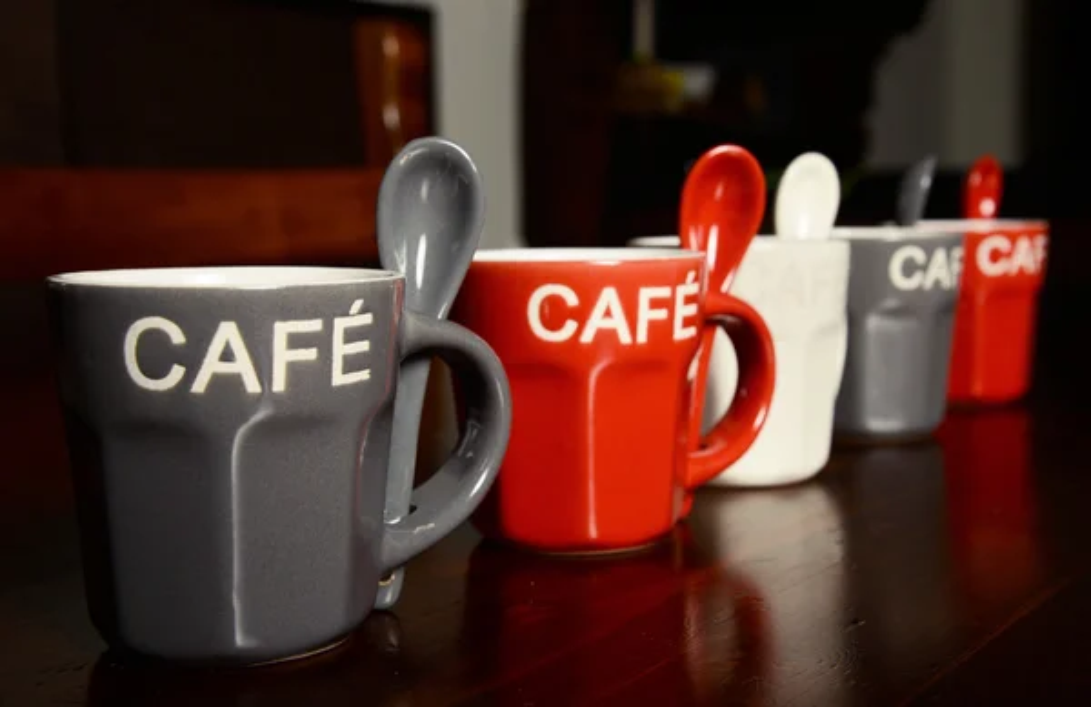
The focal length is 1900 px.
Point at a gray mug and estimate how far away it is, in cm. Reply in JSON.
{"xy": [253, 449], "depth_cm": 49.8}
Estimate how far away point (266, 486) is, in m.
0.501
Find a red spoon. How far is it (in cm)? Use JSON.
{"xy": [719, 237], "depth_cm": 65.7}
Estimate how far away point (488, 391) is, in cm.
54.6
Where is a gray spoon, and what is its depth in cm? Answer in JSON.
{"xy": [433, 280], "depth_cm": 55.8}
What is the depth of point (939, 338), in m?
0.794
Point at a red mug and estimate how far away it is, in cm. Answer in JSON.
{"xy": [608, 391], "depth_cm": 59.2}
